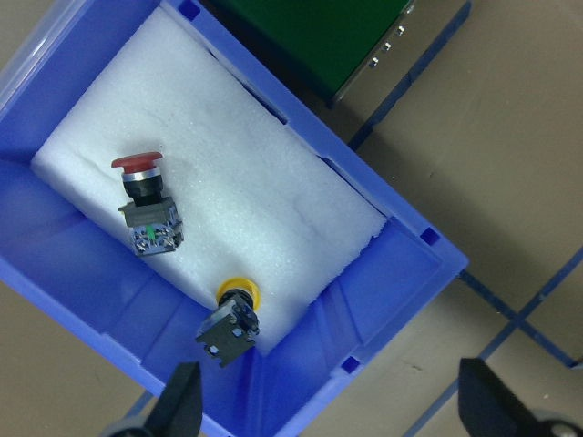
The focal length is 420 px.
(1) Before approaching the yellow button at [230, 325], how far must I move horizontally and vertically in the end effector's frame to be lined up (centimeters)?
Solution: Aligning the claw with the yellow button at [230, 325] in the tool frame takes 5.8 cm to the left and 3.2 cm down.
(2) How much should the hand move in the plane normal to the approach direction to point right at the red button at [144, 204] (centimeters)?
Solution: To line the gripper up with the red button at [144, 204] in its own frame, it should move 13.1 cm to the left and 5.0 cm up.
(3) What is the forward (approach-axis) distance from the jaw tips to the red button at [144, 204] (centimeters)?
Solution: The red button at [144, 204] lies ahead of the gripper tips, along the gripper axis, by 17.7 cm.
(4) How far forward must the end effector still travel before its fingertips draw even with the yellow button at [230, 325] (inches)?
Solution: The forward distance from the fingertips along the approach axis to the yellow button at [230, 325] is 5.3 in.
